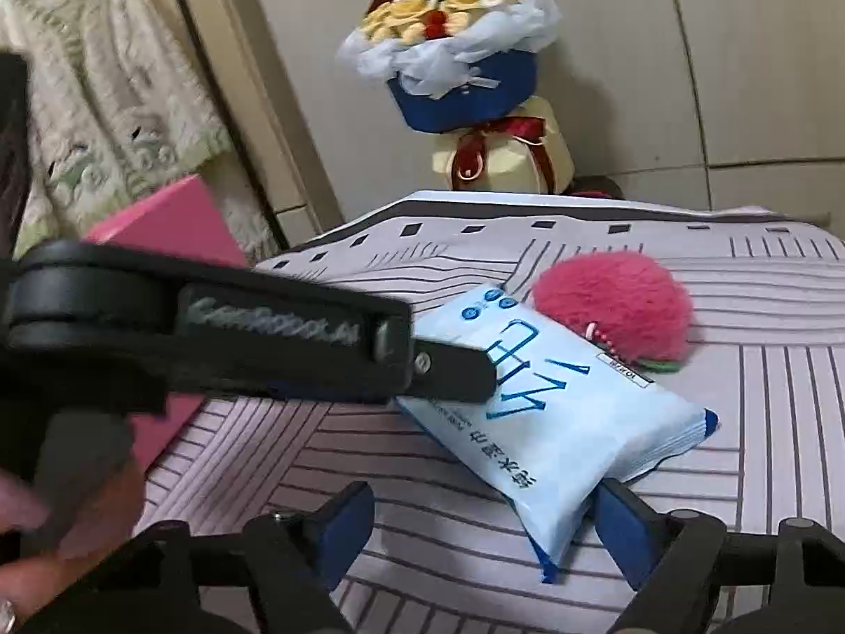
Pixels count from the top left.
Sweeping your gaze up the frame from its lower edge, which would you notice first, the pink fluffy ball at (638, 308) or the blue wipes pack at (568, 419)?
The blue wipes pack

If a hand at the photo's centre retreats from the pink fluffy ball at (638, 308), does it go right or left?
Left

